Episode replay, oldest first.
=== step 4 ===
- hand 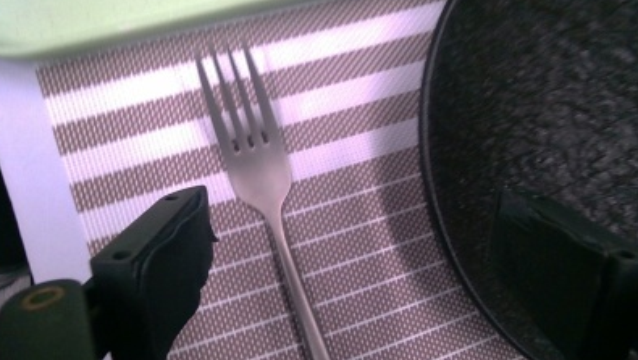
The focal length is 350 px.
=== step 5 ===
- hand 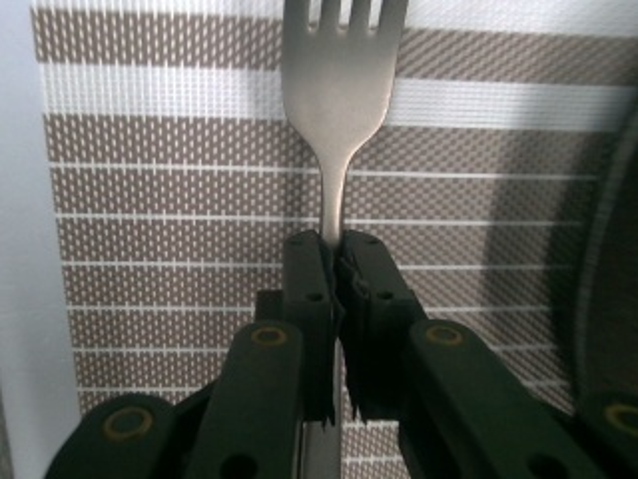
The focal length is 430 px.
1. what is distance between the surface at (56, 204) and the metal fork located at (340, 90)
Approximately 3.0 inches.
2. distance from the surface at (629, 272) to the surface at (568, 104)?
Approximately 1.8 inches.
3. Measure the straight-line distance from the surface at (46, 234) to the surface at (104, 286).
Approximately 0.8 inches.
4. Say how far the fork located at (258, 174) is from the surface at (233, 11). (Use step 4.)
Approximately 2.6 inches.
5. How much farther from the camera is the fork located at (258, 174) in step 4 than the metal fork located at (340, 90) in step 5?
2.1 inches.
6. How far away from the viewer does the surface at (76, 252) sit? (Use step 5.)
Approximately 4.3 inches.
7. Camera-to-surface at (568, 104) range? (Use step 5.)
Approximately 4.5 inches.
